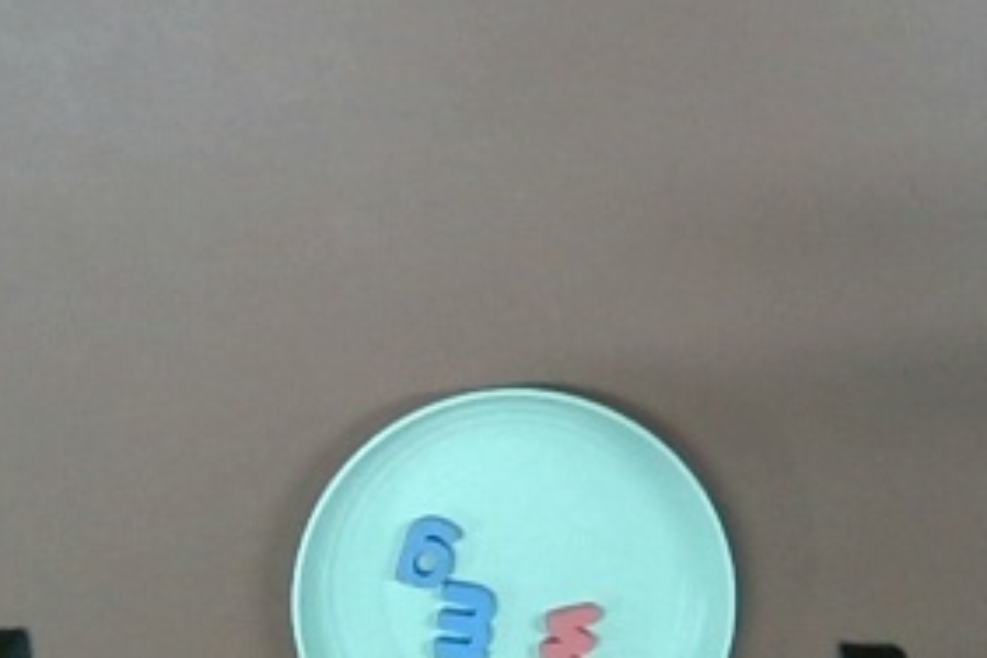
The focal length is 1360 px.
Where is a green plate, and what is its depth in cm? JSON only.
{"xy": [631, 481], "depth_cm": 62.7}
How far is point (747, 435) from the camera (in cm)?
63.2
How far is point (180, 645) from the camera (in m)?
0.63
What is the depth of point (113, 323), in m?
0.62
